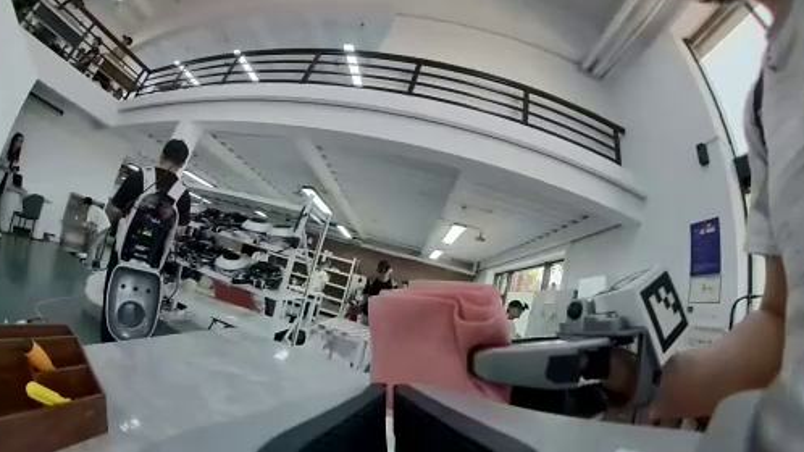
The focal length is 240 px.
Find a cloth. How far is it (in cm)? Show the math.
Pixel: (428, 338)
Opposite edges: (370, 347), (509, 342)
Apparent size = √((509 − 370)² + (347 − 342)²) = 139 px
Real size ≈ 10.6 cm
Depth = focal length × real size / apparent size = 240 × 10.6 / 139 = 18.3 cm
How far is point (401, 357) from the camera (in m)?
0.177
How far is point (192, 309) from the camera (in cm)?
224.3
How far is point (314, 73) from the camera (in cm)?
252.6
